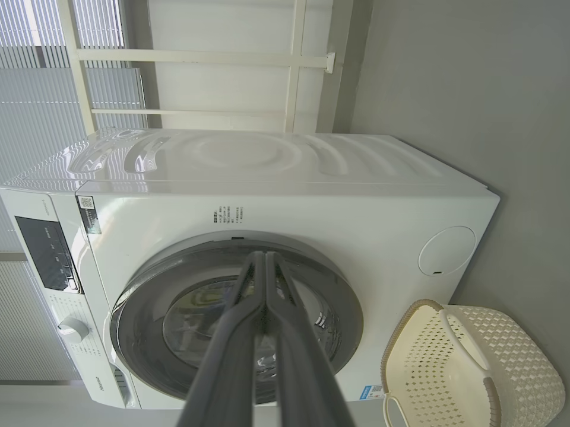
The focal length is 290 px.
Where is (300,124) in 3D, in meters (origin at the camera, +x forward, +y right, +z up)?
(1.140, 0.059, 0.347)

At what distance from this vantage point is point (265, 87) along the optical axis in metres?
1.059

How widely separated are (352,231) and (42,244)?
0.503 m

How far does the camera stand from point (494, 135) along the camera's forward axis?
538 millimetres

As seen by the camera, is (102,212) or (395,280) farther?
(395,280)

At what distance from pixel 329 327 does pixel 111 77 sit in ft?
3.541

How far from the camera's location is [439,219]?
0.503 metres

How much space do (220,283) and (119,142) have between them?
38.4 centimetres

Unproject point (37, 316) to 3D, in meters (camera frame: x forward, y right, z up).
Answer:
(1.430, -1.333, -0.563)

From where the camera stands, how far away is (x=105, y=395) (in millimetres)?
625

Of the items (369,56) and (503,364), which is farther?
(369,56)

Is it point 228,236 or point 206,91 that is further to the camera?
point 206,91

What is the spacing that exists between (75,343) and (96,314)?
0.097m

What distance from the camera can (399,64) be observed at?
0.846 meters

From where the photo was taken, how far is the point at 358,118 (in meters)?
1.115

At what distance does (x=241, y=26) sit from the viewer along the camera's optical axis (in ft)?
3.271

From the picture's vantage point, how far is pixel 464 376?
0.616 m

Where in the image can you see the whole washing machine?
[256, 207]
